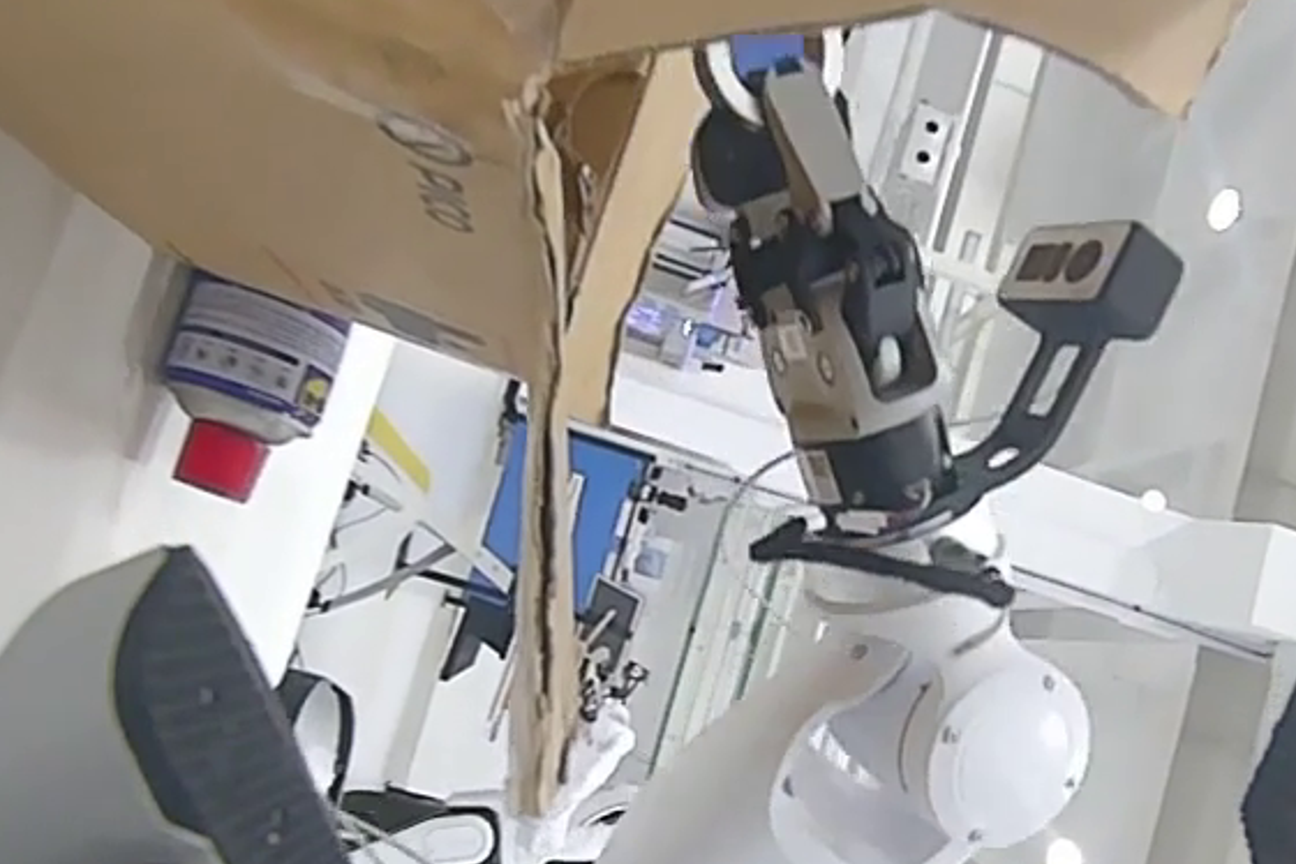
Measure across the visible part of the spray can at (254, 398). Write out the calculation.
True span ≈ 6.3 cm
Endpoints: (163, 366), (315, 420)
Span in pixels = sqrt((315 - 163)^2 + (420 - 366)^2) = 161 px
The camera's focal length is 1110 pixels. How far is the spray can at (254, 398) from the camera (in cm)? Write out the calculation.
Distance from the camera = focal length * true span / span in pixels = 1110 * 6.3 / 161 = 43.4 cm
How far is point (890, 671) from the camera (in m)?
0.42
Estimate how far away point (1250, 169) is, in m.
5.83
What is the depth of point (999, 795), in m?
0.42
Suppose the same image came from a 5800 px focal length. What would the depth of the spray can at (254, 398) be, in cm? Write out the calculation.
Distance from the camera = focal length * true span / span in pixels = 5800 * 6.3 / 161 = 227.0 cm
